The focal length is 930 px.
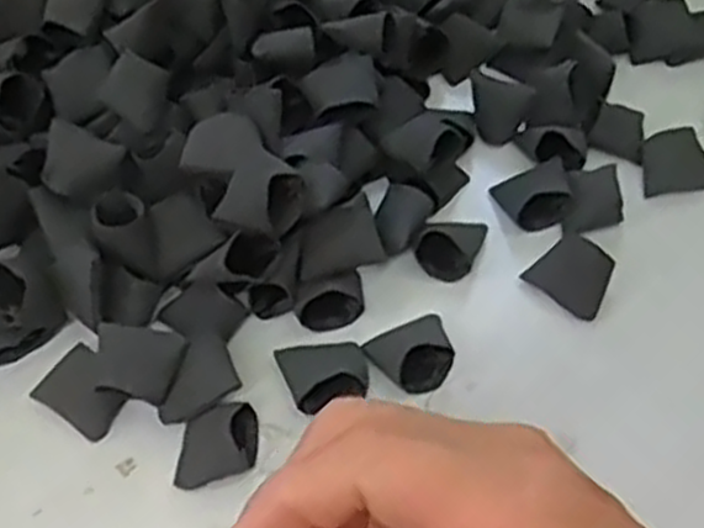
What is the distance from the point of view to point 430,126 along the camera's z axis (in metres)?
0.521

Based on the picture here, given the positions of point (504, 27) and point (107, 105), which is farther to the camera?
point (504, 27)

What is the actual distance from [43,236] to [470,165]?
24.5 centimetres

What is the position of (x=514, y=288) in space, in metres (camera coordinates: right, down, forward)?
(0.088, 0.013, 0.499)

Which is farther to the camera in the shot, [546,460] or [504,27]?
[504,27]

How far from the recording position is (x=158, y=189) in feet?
1.654

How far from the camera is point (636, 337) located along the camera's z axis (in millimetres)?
475

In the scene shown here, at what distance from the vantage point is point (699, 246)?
20.03 inches

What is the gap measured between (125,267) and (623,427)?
0.860 ft

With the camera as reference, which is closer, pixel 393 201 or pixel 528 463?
pixel 528 463

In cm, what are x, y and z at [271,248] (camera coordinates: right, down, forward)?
(-4.0, -0.8, 46.5)

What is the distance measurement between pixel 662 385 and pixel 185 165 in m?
0.265

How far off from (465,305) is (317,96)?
0.465 feet

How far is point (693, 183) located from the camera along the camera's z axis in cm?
53.6

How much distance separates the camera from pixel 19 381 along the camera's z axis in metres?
0.468

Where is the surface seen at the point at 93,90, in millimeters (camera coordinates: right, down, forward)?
(-145, -97, 525)

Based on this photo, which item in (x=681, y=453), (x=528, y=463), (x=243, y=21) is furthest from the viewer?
(x=243, y=21)

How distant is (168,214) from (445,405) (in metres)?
0.174

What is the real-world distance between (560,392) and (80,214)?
26.5 centimetres

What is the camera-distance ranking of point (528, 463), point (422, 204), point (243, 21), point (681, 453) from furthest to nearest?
point (243, 21) > point (422, 204) > point (681, 453) > point (528, 463)

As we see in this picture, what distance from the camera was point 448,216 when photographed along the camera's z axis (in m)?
0.534

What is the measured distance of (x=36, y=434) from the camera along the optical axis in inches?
17.86

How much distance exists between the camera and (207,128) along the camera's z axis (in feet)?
1.609
